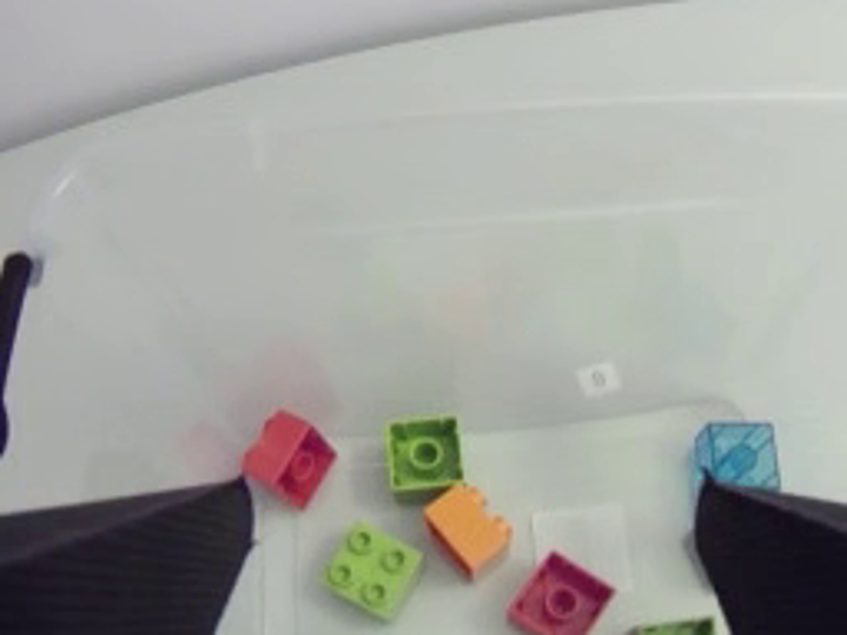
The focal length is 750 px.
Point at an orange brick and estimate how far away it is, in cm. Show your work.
Location: (471, 530)
Endpoints: (442, 498), (494, 558)
Apparent span = sqrt((494 - 442)**2 + (558 - 498)**2) = 79 px
Physical span ~ 3.2 cm
Distance = focal length * physical span / apparent span = 750 * 3.2 / 79 = 30.4 cm
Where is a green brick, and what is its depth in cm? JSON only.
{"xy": [375, 570], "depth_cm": 28.9}
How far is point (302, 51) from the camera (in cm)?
48.4
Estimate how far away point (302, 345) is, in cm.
28.7
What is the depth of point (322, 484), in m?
0.331
